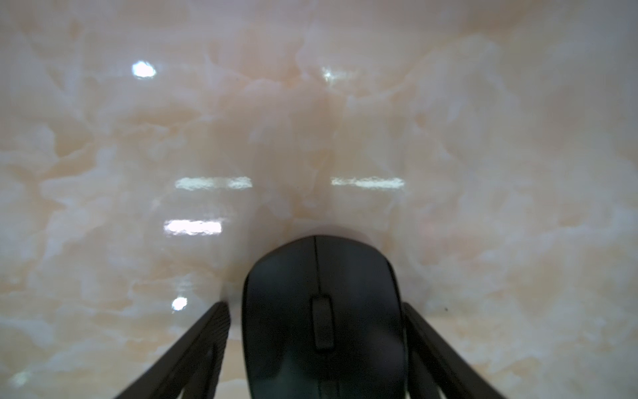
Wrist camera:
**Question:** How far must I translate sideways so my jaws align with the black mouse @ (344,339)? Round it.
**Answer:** right 1 centimetre

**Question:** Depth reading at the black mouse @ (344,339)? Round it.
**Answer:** 7 centimetres

